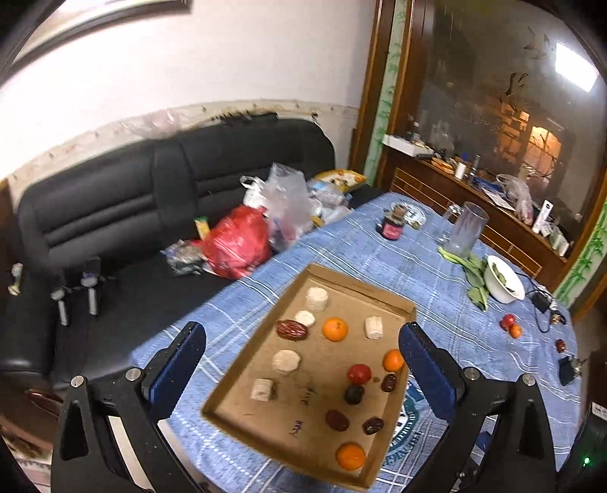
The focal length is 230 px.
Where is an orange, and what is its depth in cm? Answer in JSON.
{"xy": [336, 327], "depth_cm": 31.5}
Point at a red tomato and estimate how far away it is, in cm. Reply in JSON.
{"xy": [359, 374], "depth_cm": 26.5}
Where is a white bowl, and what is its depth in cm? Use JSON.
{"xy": [496, 288], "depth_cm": 41.1}
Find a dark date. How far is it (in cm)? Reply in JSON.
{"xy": [336, 420], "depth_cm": 22.2}
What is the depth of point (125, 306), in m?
0.659
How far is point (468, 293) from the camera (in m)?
0.433
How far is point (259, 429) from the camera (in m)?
0.214
